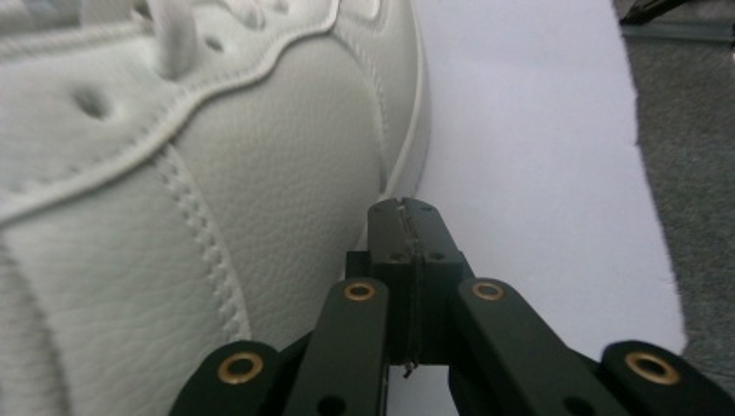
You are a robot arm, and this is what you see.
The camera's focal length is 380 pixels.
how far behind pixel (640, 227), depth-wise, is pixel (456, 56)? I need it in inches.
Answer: Roughly 2.1 inches.
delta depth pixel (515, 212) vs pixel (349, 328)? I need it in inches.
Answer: Pixel (515, 212) is 3.3 inches farther back.
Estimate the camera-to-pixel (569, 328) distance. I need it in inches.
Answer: Somewhere near 4.9 inches.
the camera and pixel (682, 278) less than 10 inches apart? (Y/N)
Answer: N
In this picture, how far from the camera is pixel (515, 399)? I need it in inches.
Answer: Looks like 2.0 inches.
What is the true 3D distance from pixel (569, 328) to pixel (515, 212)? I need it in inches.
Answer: Roughly 1.8 inches.
